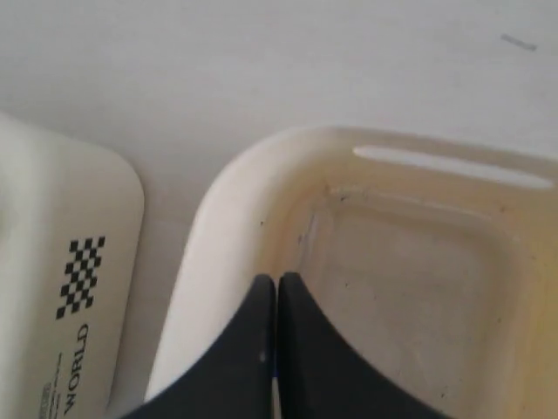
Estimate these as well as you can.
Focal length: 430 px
the spot at pixel column 455, row 378 z-depth = 26.8 centimeters
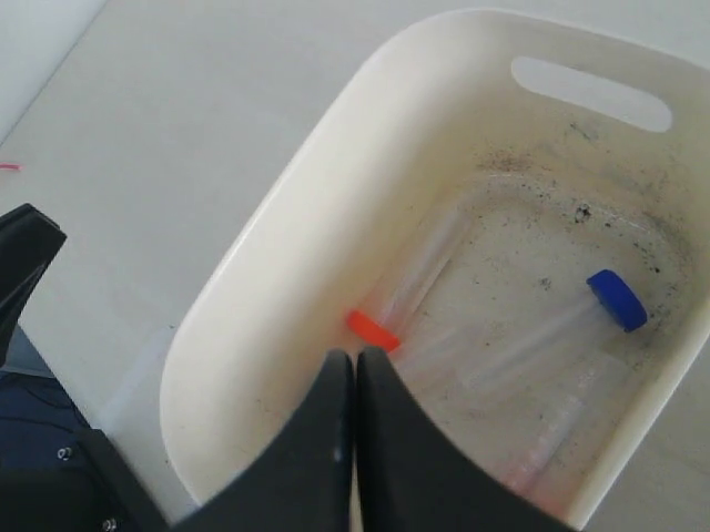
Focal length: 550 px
the spot at pixel column 288, row 298 z-depth = 29.9 centimeters
